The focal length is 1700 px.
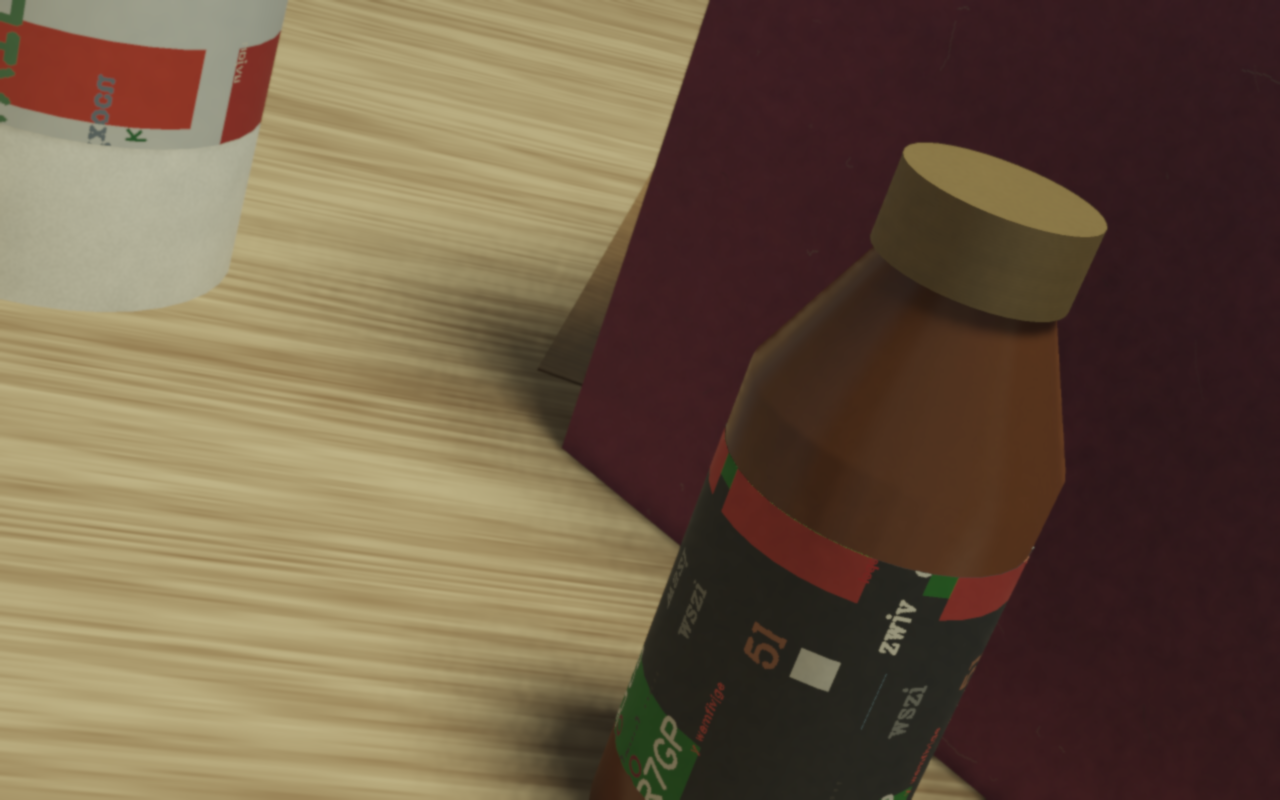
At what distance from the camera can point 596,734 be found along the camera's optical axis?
0.301m

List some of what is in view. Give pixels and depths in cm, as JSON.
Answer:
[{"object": "bottle", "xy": [866, 504], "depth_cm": 23.2}]

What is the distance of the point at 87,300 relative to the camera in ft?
1.238

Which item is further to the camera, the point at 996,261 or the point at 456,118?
the point at 456,118

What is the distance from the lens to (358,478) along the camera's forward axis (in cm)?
35.2

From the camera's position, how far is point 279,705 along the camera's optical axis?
0.924 ft

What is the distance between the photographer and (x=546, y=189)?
21.23 inches

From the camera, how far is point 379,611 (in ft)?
1.028

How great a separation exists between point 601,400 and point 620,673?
0.256 feet

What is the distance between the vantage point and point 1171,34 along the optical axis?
276mm

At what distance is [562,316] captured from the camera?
45.6 centimetres

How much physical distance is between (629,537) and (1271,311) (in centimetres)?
14.6

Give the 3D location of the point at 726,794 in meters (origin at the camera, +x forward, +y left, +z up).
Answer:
(0.255, -0.013, -0.059)

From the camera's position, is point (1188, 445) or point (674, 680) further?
point (1188, 445)

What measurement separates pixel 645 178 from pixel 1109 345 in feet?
1.005

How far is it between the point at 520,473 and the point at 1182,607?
14.8 centimetres

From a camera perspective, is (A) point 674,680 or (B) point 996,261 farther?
(A) point 674,680

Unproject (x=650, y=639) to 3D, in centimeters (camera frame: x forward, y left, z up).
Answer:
(26.9, -0.2, -3.8)
